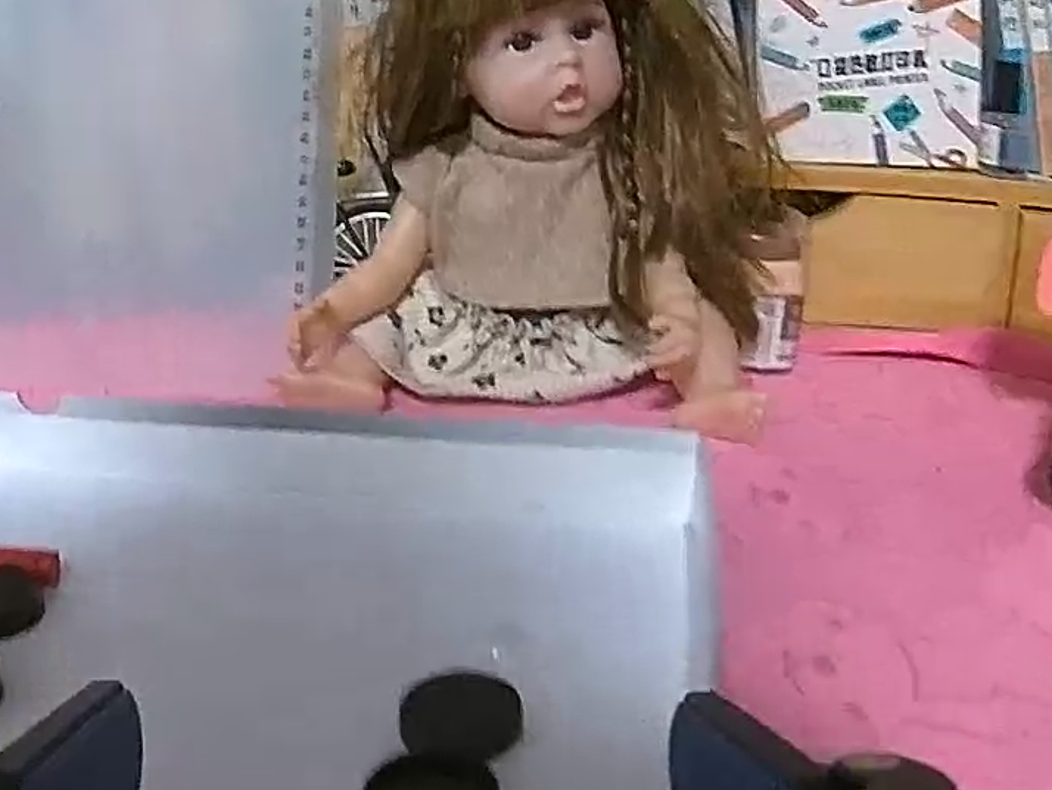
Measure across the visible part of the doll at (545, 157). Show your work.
Physical size ≈ 17.5 cm
Edge pixels: (383, 145), (768, 174)
Size in pixels = √((768 - 383)² + (174 - 145)²) = 386 px
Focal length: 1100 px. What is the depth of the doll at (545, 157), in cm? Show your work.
Depth = focal length · physical size / size in pixels = 1100 · 17.5 / 386 = 49.9 cm
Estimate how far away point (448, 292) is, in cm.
51.2
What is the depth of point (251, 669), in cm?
31.7
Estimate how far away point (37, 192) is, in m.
0.54
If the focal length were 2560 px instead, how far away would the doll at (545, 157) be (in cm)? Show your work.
Depth = focal length · physical size / size in pixels = 2560 · 17.5 / 386 = 116.1 cm
